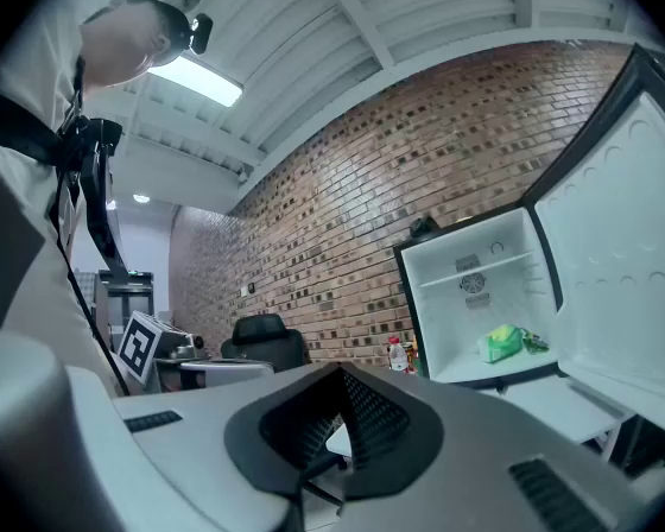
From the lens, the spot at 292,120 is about 135.9 centimetres away.
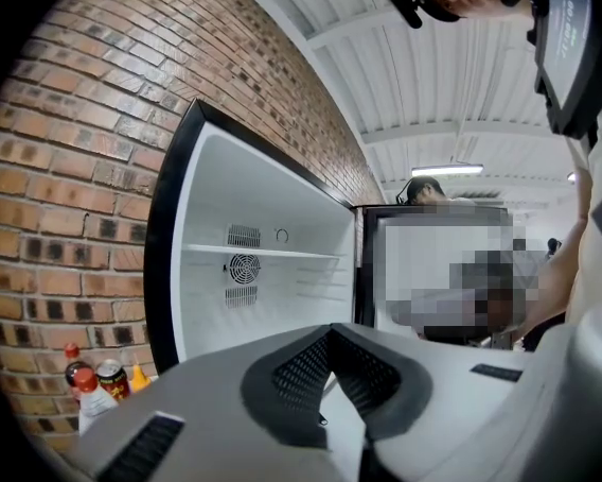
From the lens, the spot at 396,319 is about 31.9 centimetres away.
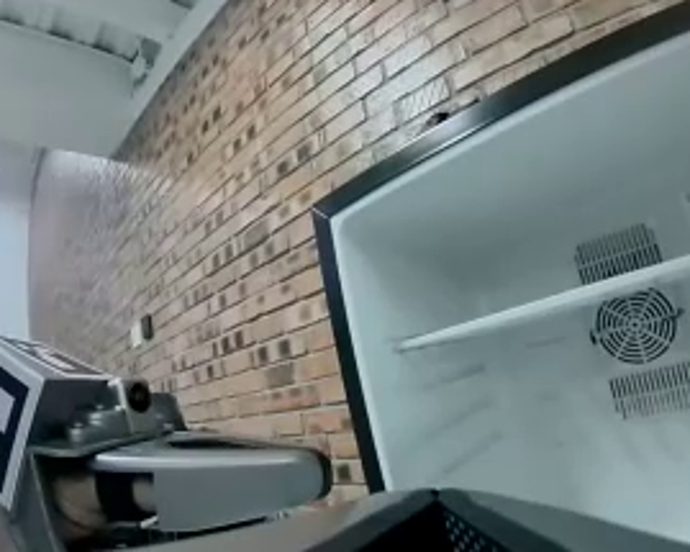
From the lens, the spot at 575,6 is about 47.7 centimetres away.
